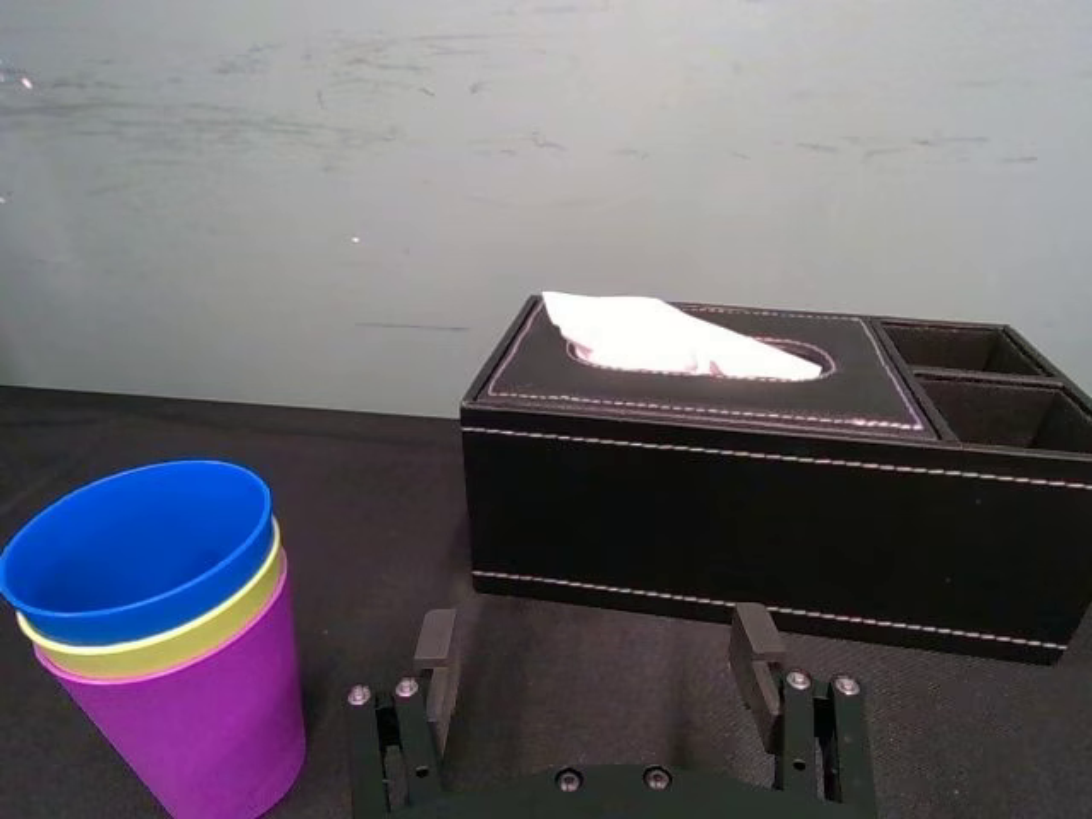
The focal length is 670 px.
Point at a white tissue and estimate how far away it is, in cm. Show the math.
Pixel: (616, 331)
Opposite edges: (678, 373), (683, 313)
Apparent span = √((683 - 678)² + (373 - 313)²) = 60 px
Actual span ≈ 2.7 cm
Depth = focal length × actual span / apparent span = 670 × 2.7 / 60 = 30.2 cm
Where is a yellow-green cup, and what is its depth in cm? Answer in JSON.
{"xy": [149, 656], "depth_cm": 15.9}
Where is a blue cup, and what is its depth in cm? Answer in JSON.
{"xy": [154, 545], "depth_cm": 20.8}
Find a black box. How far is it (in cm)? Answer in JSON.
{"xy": [893, 499], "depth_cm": 23.8}
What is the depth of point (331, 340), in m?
0.722
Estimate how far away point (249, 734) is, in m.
0.191
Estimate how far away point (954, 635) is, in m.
0.263
